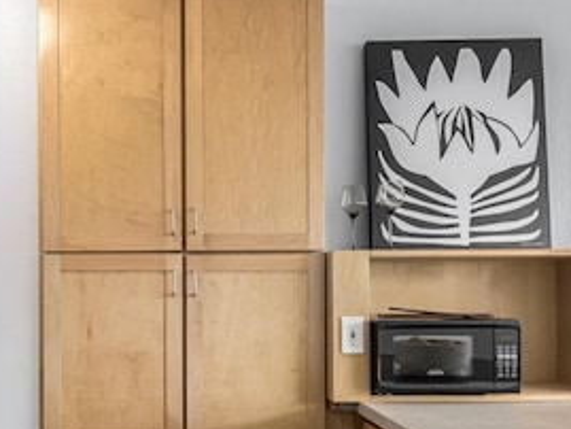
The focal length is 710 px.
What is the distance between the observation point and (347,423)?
239 centimetres

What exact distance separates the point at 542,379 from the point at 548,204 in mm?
671

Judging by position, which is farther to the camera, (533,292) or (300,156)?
(533,292)

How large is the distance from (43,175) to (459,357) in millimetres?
1496

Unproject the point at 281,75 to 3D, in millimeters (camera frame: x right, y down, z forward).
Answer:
(-27, -452, 2452)

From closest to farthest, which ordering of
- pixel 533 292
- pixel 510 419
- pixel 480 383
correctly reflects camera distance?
pixel 510 419 < pixel 480 383 < pixel 533 292

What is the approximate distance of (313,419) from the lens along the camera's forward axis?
235 cm

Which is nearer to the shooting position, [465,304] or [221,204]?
[221,204]

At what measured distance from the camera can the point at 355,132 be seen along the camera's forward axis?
2.93 meters

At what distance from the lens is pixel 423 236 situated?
2845 mm

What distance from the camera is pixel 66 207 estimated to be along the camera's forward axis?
7.51 ft

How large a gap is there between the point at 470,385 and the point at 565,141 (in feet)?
3.86

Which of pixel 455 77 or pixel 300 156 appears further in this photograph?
pixel 455 77

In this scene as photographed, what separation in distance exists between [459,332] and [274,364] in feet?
2.01

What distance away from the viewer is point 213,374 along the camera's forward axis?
232 cm

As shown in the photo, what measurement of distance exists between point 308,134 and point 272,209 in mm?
272

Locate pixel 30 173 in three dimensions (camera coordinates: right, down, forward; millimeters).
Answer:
(-866, -143, 2350)

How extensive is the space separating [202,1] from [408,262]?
1211mm

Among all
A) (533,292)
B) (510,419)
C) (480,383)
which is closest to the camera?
(510,419)

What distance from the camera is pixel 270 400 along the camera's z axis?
2.34 meters

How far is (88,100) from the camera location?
234 cm

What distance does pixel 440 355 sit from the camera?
94.7 inches

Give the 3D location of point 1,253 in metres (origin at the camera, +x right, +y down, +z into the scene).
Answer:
(-0.96, 0.13, 2.30)
